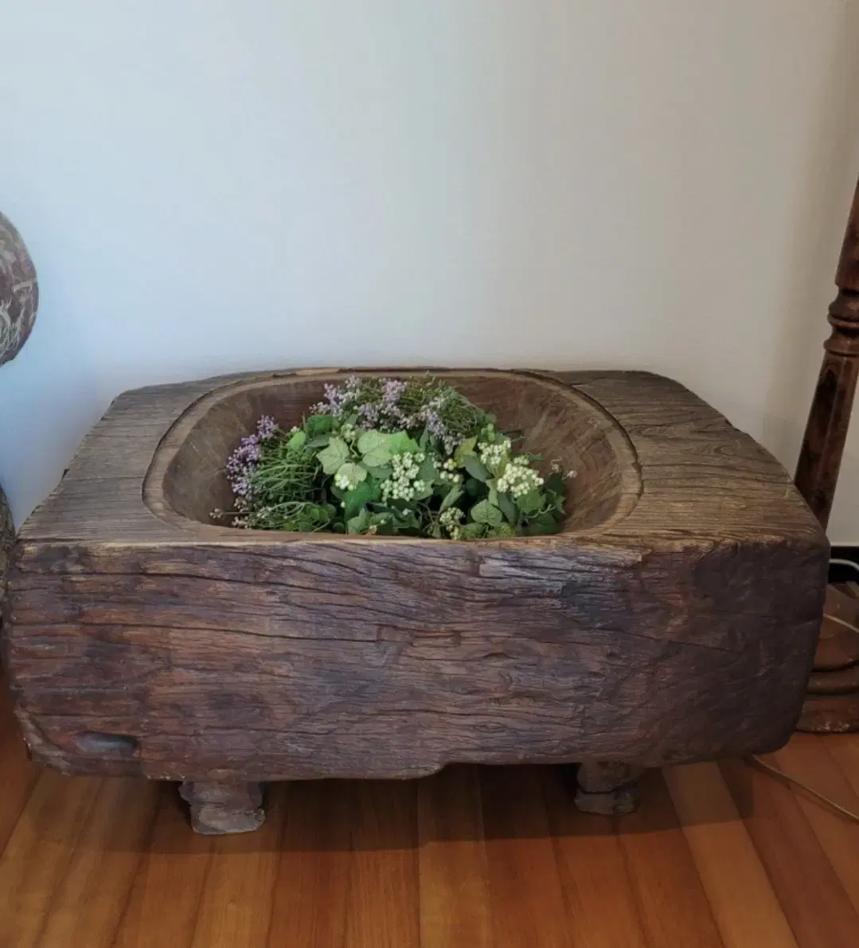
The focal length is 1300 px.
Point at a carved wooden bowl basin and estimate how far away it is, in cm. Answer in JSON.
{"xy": [413, 615], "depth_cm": 129.4}
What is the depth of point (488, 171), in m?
1.597
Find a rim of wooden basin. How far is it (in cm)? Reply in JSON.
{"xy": [294, 392], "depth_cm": 163.7}
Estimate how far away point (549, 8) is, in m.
1.513
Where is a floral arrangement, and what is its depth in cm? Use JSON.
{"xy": [391, 469], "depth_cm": 148.2}
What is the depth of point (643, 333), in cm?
170.1
